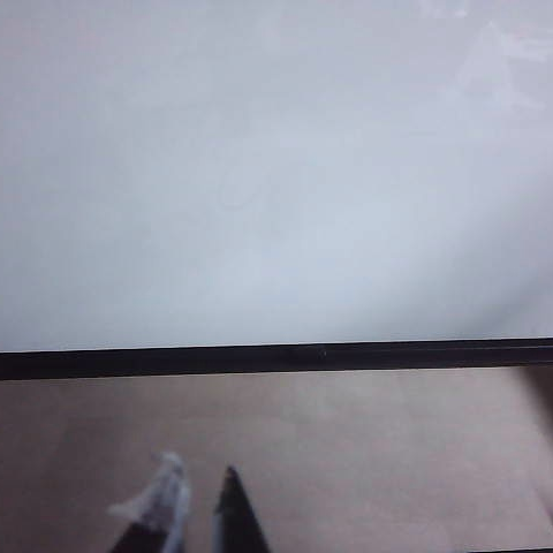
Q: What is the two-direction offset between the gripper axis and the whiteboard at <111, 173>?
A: Left 11.5 cm, then down 5.9 cm
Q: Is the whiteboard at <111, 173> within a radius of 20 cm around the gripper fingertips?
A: Nope
